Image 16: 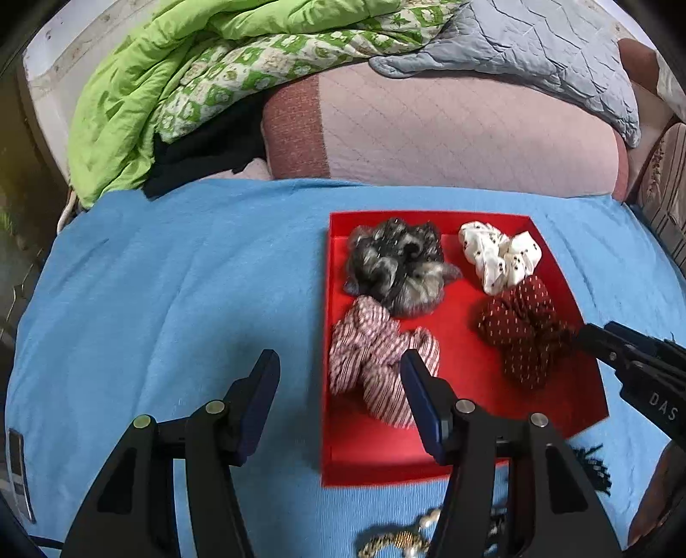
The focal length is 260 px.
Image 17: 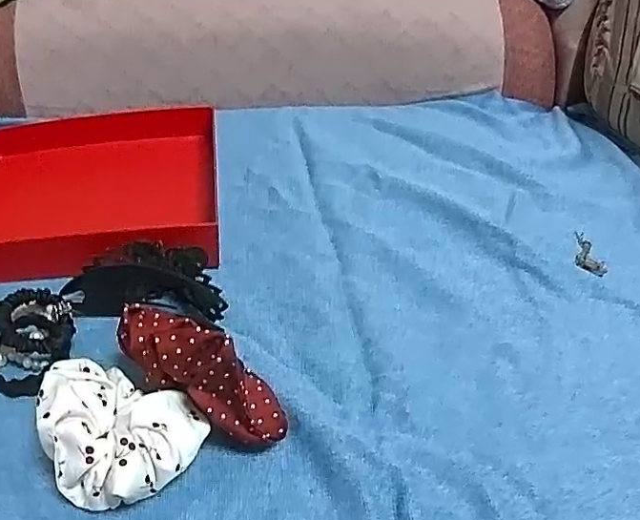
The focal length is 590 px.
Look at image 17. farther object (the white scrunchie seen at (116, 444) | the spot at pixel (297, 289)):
the spot at pixel (297, 289)
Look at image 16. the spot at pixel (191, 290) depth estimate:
24.8 centimetres
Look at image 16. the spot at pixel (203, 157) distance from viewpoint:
37.6 centimetres
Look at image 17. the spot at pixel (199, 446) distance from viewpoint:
27.7 centimetres
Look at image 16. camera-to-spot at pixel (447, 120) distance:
29.9 centimetres
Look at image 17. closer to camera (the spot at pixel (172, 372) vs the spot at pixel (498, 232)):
the spot at pixel (172, 372)
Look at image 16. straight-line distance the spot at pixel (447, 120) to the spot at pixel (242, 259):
33.2 centimetres
